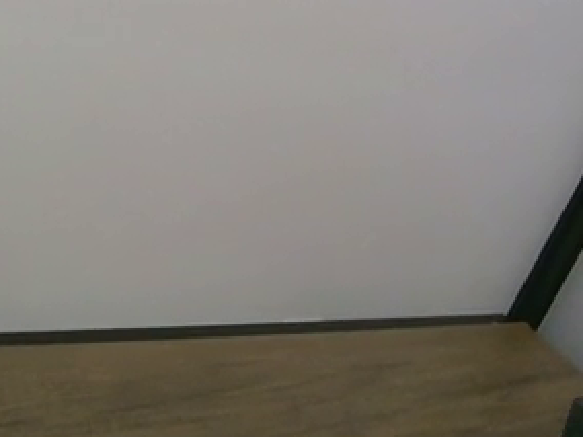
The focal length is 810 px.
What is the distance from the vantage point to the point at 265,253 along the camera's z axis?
0.800m

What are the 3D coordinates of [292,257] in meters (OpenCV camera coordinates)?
(-0.001, 0.038, 0.822)

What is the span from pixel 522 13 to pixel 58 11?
0.461m

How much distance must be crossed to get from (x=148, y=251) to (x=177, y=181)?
0.240ft

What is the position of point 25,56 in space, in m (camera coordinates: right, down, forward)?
(-0.195, -0.119, 0.567)

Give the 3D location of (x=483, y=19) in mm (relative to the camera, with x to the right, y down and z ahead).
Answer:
(180, -189, 780)

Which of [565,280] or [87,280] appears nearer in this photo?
[87,280]

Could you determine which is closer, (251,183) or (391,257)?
(251,183)

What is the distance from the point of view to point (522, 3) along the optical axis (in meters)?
0.794

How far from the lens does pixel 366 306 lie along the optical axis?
3.026 feet

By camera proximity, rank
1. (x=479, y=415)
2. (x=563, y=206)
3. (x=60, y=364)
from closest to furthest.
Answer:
(x=60, y=364)
(x=479, y=415)
(x=563, y=206)

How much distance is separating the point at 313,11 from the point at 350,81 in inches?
3.36

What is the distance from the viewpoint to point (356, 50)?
72.2 centimetres

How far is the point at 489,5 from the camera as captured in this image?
774 millimetres

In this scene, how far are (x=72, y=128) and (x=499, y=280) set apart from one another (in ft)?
1.973

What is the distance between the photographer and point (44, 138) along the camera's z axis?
610mm

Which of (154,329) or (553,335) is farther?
(553,335)

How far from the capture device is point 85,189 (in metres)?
0.655

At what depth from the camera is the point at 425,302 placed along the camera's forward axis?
97.5cm

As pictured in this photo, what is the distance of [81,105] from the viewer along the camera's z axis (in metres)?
0.612

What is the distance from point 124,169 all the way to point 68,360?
0.545 ft

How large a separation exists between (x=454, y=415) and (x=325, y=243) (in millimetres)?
202

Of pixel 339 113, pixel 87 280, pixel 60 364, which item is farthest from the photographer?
pixel 339 113
